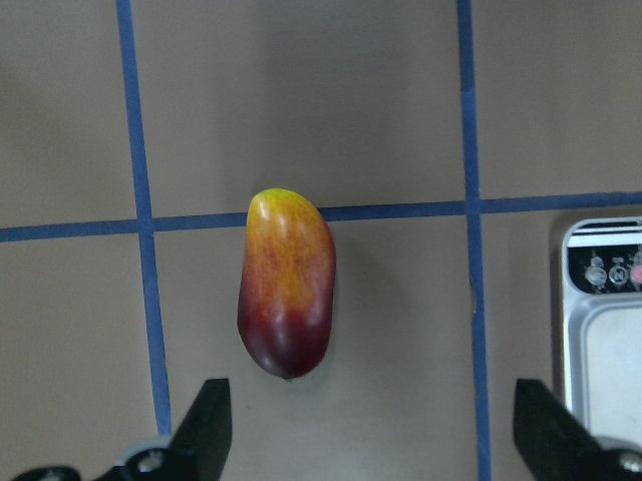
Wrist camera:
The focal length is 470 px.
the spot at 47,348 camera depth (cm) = 36.4
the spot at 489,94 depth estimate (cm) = 36.0
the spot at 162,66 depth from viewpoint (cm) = 35.4
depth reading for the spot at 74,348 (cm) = 36.5
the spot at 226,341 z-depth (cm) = 37.4
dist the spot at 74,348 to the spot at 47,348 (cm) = 2.1
